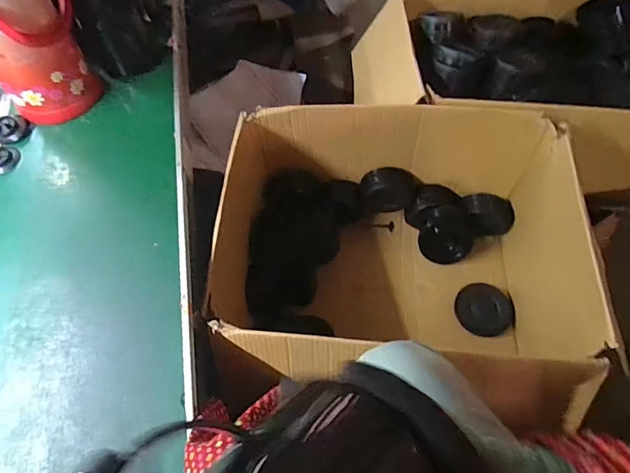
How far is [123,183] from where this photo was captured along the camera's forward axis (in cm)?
73.0

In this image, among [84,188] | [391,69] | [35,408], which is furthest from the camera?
[391,69]

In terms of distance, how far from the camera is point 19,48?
0.684 m

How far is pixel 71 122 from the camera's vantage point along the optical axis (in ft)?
2.652

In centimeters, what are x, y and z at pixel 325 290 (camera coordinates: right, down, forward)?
(2.4, 11.9, 95.4)

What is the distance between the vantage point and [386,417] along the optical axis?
0.928 ft

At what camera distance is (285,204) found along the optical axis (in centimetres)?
95.3

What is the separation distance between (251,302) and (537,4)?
95.0 cm

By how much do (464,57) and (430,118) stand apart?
0.158 m

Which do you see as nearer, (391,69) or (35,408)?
(35,408)

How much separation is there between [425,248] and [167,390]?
668mm

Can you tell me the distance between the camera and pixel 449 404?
0.435 metres

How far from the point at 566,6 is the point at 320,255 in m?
0.874

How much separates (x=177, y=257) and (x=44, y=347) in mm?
211

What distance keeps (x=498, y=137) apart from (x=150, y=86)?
0.704 m

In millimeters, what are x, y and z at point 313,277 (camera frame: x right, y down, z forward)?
(-3, 92, 953)

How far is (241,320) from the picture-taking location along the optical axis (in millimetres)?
868

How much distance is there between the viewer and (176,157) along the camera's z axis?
0.747 m

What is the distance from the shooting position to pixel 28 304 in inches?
24.62

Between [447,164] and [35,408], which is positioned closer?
[35,408]

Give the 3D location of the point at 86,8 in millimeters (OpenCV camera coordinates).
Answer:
(-406, -405, 766)

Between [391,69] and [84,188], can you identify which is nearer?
[84,188]

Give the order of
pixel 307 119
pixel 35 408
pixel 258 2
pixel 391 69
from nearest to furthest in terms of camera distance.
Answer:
pixel 35 408, pixel 307 119, pixel 391 69, pixel 258 2
